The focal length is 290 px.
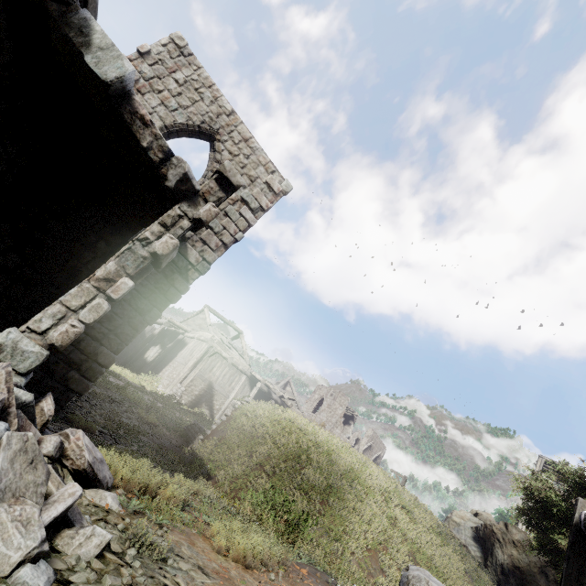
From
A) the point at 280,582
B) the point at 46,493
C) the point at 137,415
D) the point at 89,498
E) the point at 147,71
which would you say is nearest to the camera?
the point at 46,493

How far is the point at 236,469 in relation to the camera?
835 cm

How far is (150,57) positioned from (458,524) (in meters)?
33.1

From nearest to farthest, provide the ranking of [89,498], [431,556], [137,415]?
[89,498], [431,556], [137,415]

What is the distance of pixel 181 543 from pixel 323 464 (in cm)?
573

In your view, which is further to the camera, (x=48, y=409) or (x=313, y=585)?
(x=313, y=585)

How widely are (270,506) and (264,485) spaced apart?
134 cm

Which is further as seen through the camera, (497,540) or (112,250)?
(497,540)

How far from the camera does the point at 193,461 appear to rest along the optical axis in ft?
32.0

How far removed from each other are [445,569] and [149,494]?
8373mm

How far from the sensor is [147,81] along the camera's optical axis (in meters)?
8.84

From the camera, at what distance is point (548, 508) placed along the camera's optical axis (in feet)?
39.4

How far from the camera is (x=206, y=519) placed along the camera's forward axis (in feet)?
14.2

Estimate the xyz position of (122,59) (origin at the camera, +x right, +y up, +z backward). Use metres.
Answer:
(-2.12, 2.90, -3.63)

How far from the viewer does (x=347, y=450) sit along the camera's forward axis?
10.3m

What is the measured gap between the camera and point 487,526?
19.9 m

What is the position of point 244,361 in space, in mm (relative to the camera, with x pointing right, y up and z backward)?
(-4488, -6250, -26844)

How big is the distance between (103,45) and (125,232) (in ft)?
18.5

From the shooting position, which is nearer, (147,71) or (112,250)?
(112,250)

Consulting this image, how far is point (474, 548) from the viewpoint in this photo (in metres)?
19.9

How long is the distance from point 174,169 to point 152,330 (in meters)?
41.5

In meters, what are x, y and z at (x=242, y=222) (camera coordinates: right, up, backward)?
(-1.79, 2.46, -10.30)

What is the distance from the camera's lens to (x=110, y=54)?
11.7 feet
